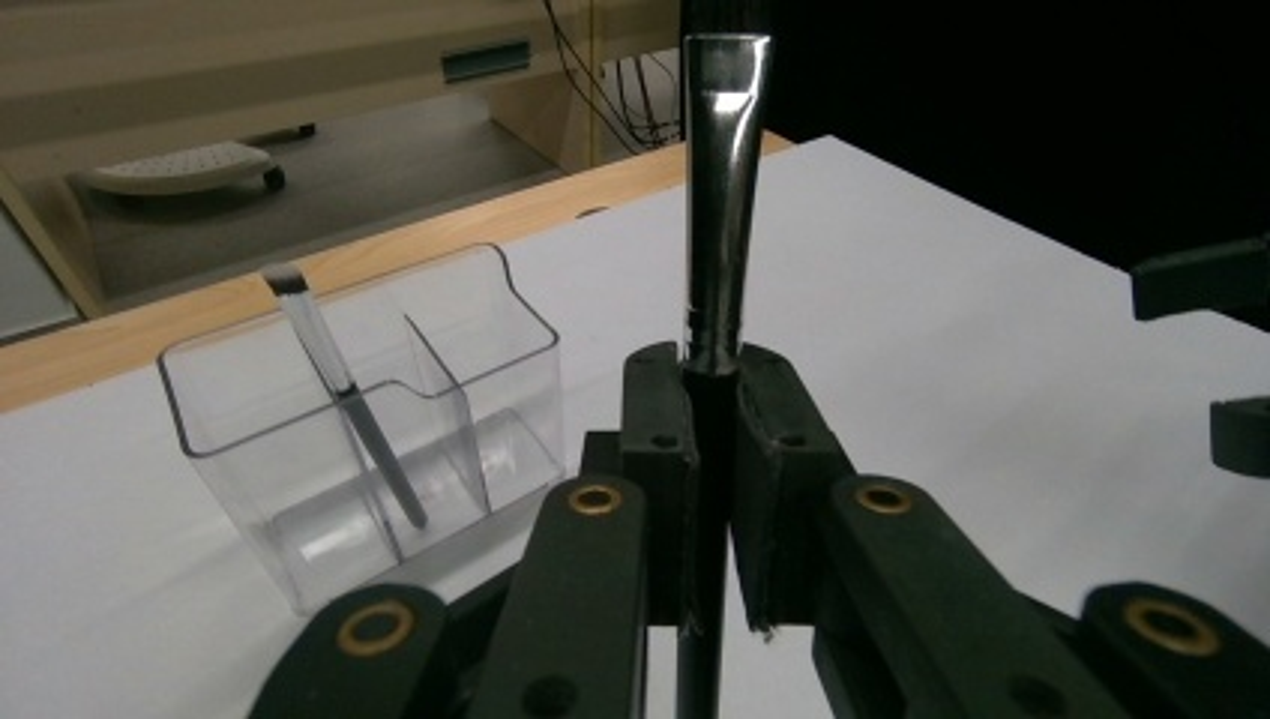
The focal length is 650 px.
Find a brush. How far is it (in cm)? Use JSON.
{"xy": [283, 277], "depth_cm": 17.3}
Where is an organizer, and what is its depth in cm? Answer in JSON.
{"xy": [259, 447], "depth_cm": 20.1}
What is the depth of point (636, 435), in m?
0.081
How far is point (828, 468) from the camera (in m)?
0.079
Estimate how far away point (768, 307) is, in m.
0.418
